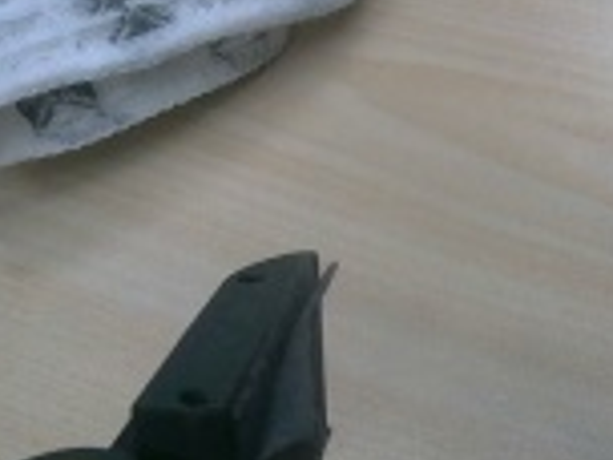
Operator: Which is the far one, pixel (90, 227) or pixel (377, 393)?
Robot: pixel (90, 227)
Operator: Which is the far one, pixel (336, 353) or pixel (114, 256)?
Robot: pixel (114, 256)
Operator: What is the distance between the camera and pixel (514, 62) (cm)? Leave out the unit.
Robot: 17.4
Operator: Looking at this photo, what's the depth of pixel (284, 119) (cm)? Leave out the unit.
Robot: 17.6
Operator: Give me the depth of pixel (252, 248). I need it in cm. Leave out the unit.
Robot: 15.8
